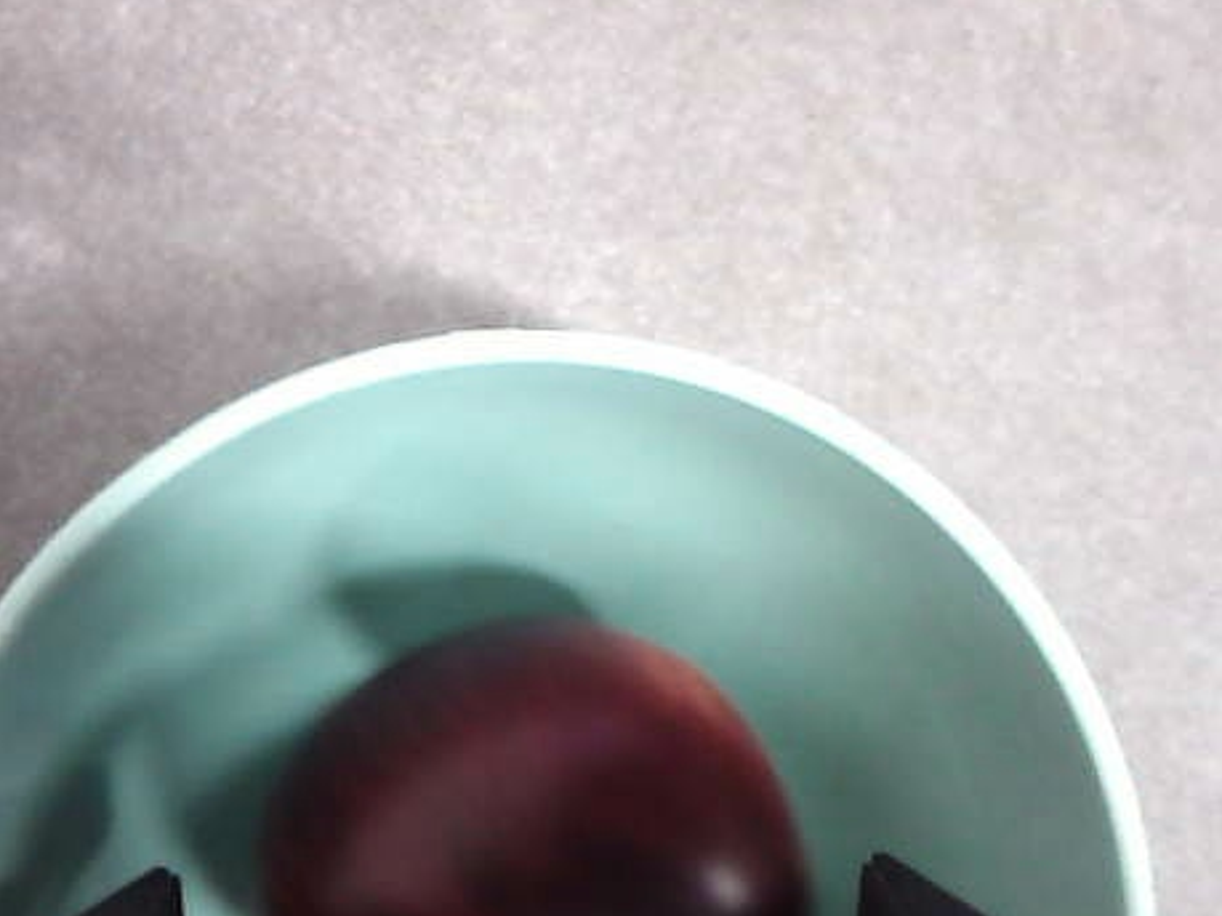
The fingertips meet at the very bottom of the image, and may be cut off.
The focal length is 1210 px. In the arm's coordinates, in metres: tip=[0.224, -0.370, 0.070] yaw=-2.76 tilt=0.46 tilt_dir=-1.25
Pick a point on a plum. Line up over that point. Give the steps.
Plum: pixel (533, 909)
Spot straight below the gripper: (535, 896)
Error right in the image ≈ 0.000 m
Error up in the image ≈ 0.001 m
Image right, in the arm's axes = (cos(yaw), sin(yaw)) = (cos(-2.76), sin(-2.76)) = (-0.928, -0.372)
Image up, in the arm's axes = (-sin(yaw), cos(yaw)) = (0.372, -0.928)
Move = error right · image right + error up · image up = 0.000 · (-0.928, -0.372) + 0.001 · (0.372, -0.928) = (0.000, -0.001) m
New position = tip + move = (0.224, -0.370) + (0.000, -0.001) = (0.224, -0.371) m
Distance to move = √(0.000² + (-0.001)²) = 0.001 m
Lined up before moving (within 0.02 m)? 0.001 < 0.02, so yes
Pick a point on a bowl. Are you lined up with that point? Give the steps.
Bowl: pixel (906, 659)
Spot straight below the gripper: (535, 896)
Error right in the image ≈ 0.045 m
Error up in the image ≈ 0.025 m
Image right, in the arm's axes = (cos(yaw), sin(yaw)) = (cos(-2.76), sin(-2.76)) = (-0.928, -0.372)
Image up, in the arm's axes = (-sin(yaw), cos(yaw)) = (0.372, -0.928)
Move = error right · image right + error up · image up = 0.045 · (-0.928, -0.372) + 0.025 · (0.372, -0.928) = (-0.032, -0.040) m
New position = tip + move = (0.224, -0.370) + (-0.032, -0.040) = (0.192, -0.410) m
Distance to move = √((-0.032)² + (-0.040)²) = 0.051 m
Lined up (within 0.02 m)? 0.051 ≥ 0.02, so no
